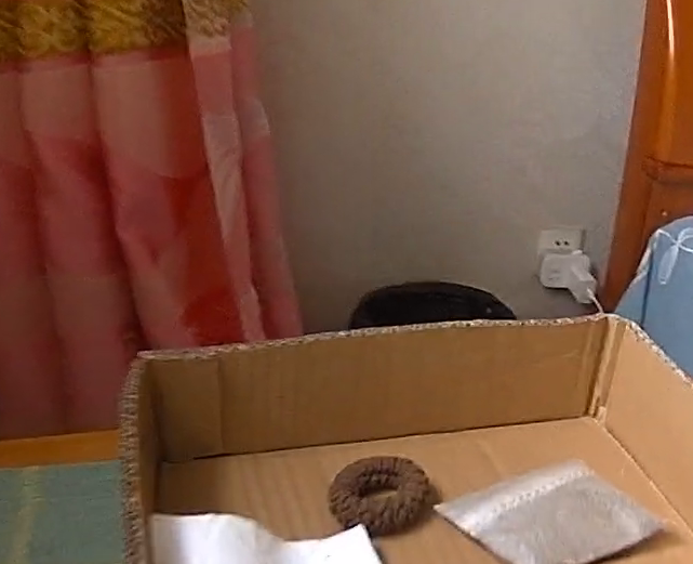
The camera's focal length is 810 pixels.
(1) distance from point (520,554) to point (65,170) (centimeters)? Answer in a sentence.
Solution: That's roughly 56.4 cm.
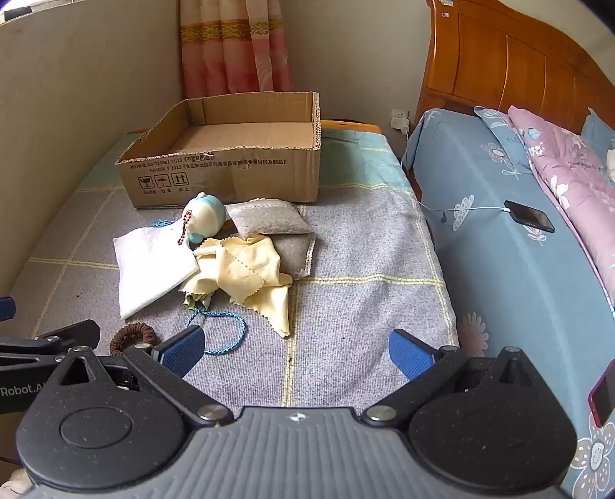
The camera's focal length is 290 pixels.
(2) distance from point (477,166) to point (446,114) (centimeters)? Answer in a sentence.
Solution: That's roughly 39.7 cm.
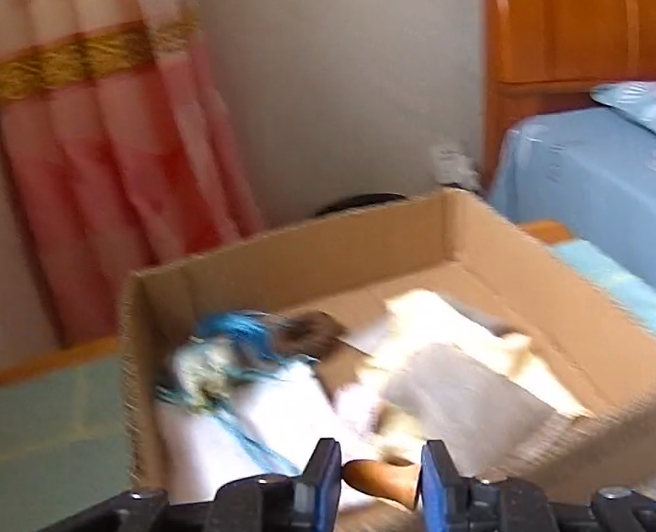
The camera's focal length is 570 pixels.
(3) distance from point (34,392) to point (492,195) (centimeters)? Answer in a sentence.
Solution: That's roughly 104.5 cm.
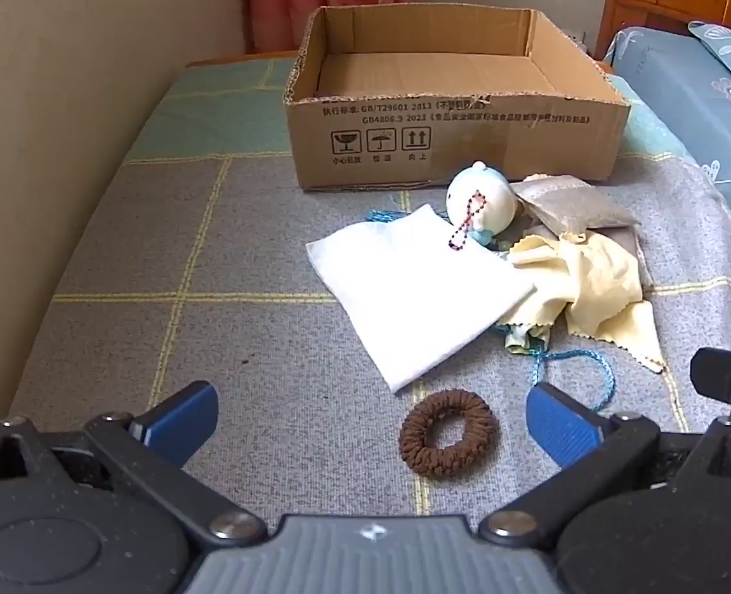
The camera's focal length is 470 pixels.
(4) distance from point (589,380) to point (692,175) (centimeters)? Answer in a sentence.
Solution: That's roughly 25.9 cm.
